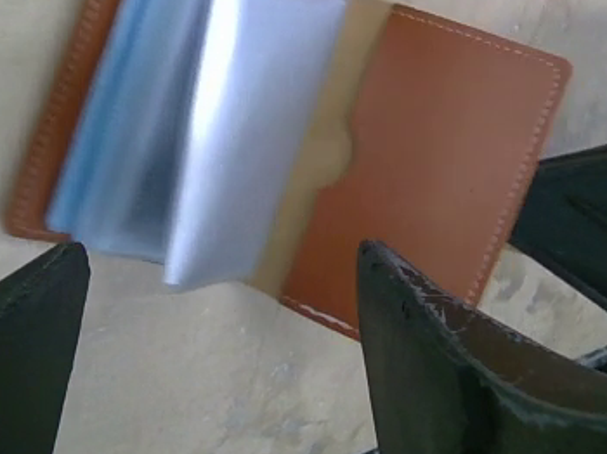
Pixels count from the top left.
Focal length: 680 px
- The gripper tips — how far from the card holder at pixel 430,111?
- around 9.5 cm
